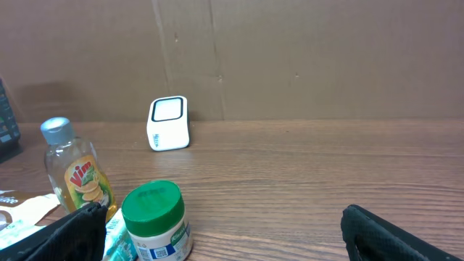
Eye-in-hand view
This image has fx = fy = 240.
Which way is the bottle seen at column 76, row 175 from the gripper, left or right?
left
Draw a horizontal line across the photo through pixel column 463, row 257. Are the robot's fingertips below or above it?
above
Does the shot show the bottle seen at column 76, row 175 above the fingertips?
yes
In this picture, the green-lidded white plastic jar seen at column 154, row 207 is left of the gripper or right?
left
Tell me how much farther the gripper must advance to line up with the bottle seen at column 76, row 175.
17.9 centimeters
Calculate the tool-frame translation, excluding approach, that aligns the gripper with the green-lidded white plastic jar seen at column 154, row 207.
left: 8.2 centimeters / down: 10.9 centimeters
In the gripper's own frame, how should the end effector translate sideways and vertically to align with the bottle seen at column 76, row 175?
left: 20.1 centimeters / down: 10.9 centimeters
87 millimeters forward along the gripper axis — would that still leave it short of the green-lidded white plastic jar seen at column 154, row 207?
yes
